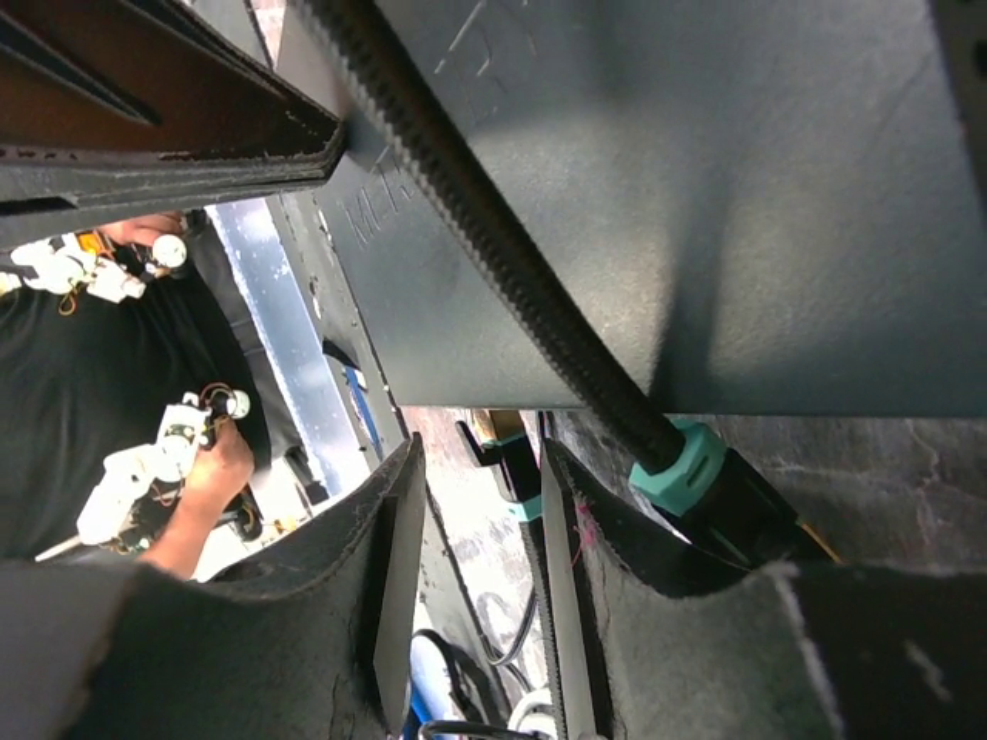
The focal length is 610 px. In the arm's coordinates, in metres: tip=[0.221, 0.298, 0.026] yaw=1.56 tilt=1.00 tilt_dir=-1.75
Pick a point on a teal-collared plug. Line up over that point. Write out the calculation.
Teal-collared plug: pixel (682, 466)
Spot straight below the gripper: (482, 455)
Error right in the image ~ 0.052 m
Error up in the image ~ 0.051 m
Image right, in the arm's axes = (cos(yaw), sin(yaw)) = (cos(1.56), sin(1.56)) = (0.011, 1.000)
Image up, in the arm's axes = (-sin(yaw), cos(yaw)) = (-1.000, 0.011)
Move = error right * image right + error up * image up = 0.052 * (0.011, 1.000) + 0.051 * (-1.000, 0.011) = (-0.050, 0.053) m
Target = tip + move = (0.221, 0.298) + (-0.050, 0.053) = (0.171, 0.351) m
Length of the move = sqrt((-0.050)**2 + 0.053**2) = 0.073 m
Lined up already (within 0.02 m)? 0.073 >= 0.02, so no
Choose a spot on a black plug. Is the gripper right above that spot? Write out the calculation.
Black plug: pixel (509, 450)
Spot straight below the gripper: (482, 455)
Error right in the image ~ 0.005 m
Error up in the image ~ 0.004 m
Image right, in the arm's axes = (cos(yaw), sin(yaw)) = (cos(1.56), sin(1.56)) = (0.011, 1.000)
Image up, in the arm's axes = (-sin(yaw), cos(yaw)) = (-1.000, 0.011)
Move = error right * image right + error up * image up = 0.005 * (0.011, 1.000) + 0.004 * (-1.000, 0.011) = (-0.004, 0.005) m
Target = tip + move = (0.221, 0.298) + (-0.004, 0.005) = (0.217, 0.303) m
Length of the move = sqrt((-0.004)**2 + 0.005**2) = 0.006 m
Lined up (within 0.02 m)? 0.006 < 0.02, so yes
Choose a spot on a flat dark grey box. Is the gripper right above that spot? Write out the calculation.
Flat dark grey box: pixel (694, 201)
Spot straight below the gripper: (482, 455)
Error right in the image ~ 0.049 m
Error up in the image ~ 0.090 m
Image right, in the arm's axes = (cos(yaw), sin(yaw)) = (cos(1.56), sin(1.56)) = (0.011, 1.000)
Image up, in the arm's axes = (-sin(yaw), cos(yaw)) = (-1.000, 0.011)
Move = error right * image right + error up * image up = 0.049 * (0.011, 1.000) + 0.090 * (-1.000, 0.011) = (-0.089, 0.050) m
Target = tip + move = (0.221, 0.298) + (-0.089, 0.050) = (0.132, 0.348) m
Length of the move = sqrt((-0.089)**2 + 0.050**2) = 0.102 m
Lined up (within 0.02 m)? 0.102 >= 0.02, so no
